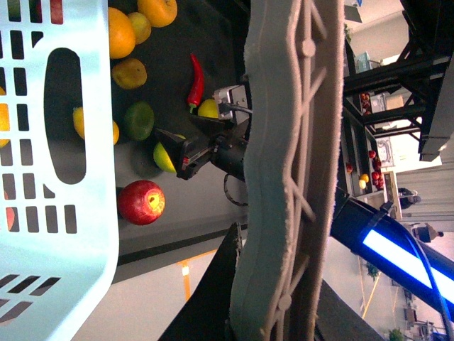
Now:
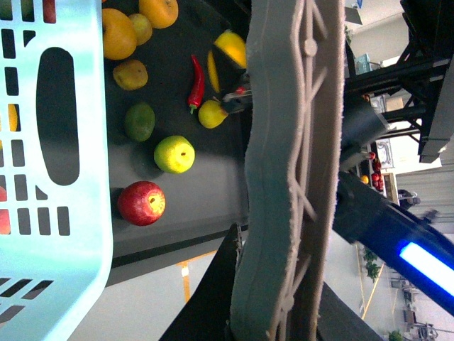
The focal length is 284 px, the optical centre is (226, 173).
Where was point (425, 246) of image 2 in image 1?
moved
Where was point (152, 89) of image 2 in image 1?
[151, 88]
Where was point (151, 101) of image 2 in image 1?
[150, 100]
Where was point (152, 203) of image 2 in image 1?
[152, 202]
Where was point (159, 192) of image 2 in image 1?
[159, 191]
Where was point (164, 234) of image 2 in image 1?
[164, 233]
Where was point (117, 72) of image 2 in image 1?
[116, 71]
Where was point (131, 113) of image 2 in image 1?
[130, 112]
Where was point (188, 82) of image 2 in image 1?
[187, 80]
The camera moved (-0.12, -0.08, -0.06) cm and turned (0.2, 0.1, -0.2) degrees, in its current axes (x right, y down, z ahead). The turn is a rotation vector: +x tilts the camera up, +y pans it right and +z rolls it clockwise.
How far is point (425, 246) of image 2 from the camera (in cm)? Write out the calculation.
In image 1: it moved, so can't triangulate
Depth by eye ≈ 26.3 cm
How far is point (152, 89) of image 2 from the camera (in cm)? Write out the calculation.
In image 1: (151, 88)
Lens distortion: small
Corrected for the turn = (151, 88) rotated by (-0.2, -0.1, 0.2) degrees = (151, 89)
Shift in x = 151 - 152 = -1 px, too small to triangulate
Depth by eye ≈ 60.4 cm
